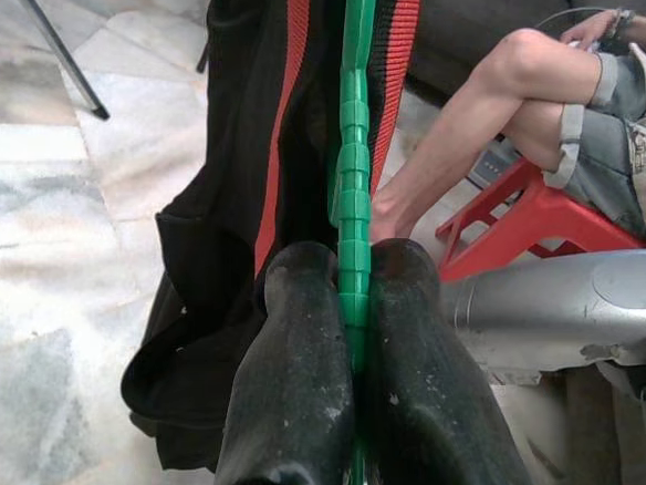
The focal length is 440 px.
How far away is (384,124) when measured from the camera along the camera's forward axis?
98 mm

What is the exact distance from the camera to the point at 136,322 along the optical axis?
82.4 centimetres

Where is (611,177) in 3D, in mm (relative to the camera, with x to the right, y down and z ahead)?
(458, -103, 709)

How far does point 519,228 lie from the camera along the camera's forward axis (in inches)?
33.25

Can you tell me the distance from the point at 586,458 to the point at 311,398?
1.002m

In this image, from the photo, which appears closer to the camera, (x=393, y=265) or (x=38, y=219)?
(x=393, y=265)

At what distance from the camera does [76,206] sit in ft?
3.015

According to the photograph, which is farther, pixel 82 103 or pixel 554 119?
pixel 82 103

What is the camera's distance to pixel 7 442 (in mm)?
653

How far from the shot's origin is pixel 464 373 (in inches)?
2.42

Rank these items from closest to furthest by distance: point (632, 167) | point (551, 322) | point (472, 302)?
point (551, 322), point (472, 302), point (632, 167)

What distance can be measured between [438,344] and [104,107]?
1195mm

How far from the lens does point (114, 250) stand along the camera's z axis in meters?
0.892

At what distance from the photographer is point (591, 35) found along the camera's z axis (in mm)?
752

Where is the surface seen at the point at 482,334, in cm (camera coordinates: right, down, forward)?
(12.8, 7.4, 35.5)

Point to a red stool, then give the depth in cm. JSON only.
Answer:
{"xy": [531, 223], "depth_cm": 81.9}

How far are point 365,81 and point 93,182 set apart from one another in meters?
1.022

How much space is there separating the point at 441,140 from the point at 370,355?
828 millimetres
